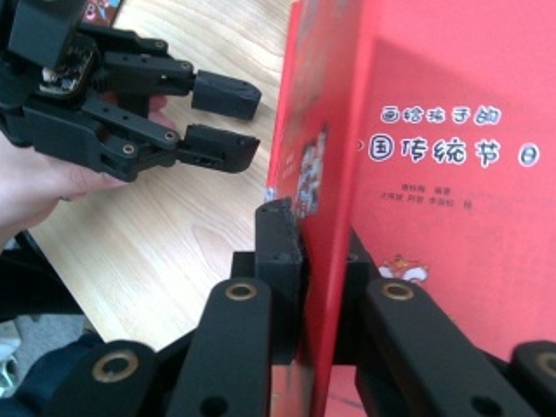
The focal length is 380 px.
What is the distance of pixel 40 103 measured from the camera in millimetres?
166

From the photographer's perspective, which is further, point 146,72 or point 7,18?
point 146,72

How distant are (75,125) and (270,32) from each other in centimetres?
14.2

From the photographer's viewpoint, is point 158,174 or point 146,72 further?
point 158,174

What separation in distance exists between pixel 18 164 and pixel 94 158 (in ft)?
0.22

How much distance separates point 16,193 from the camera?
8.48 inches

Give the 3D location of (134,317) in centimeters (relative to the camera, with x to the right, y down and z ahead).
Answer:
(-11.0, 8.4, 28.6)

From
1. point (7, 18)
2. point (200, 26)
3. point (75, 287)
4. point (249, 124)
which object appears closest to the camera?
point (7, 18)

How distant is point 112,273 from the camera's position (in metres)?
0.30

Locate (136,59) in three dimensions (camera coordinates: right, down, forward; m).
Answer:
(-0.081, -0.085, 0.213)

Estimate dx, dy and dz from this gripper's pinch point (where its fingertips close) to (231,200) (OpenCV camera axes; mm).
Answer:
(-36, -12, 140)

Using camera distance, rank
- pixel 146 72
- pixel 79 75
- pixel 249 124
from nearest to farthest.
pixel 79 75
pixel 146 72
pixel 249 124

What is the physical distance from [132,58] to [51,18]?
67 mm

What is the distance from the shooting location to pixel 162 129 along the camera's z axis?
0.19m

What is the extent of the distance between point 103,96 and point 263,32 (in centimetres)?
11.1

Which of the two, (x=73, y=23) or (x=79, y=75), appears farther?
(x=79, y=75)

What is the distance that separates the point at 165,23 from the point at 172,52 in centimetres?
2.7

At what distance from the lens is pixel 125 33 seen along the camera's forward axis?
217mm

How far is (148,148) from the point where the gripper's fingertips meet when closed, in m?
0.10

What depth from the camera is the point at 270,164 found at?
0.23 m

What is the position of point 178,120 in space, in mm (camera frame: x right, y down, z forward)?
(-74, -65, 277)

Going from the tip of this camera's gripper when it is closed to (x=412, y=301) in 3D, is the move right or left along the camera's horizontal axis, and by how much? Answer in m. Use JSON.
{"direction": "right", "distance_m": 0.020}

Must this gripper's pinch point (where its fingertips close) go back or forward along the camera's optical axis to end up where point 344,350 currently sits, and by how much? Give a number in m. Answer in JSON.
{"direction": "back", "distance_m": 0.032}

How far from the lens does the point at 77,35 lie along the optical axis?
0.654 ft

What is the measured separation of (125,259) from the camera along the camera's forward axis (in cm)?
29.4

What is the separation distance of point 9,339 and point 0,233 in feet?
4.45

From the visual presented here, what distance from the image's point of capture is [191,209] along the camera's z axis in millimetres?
267
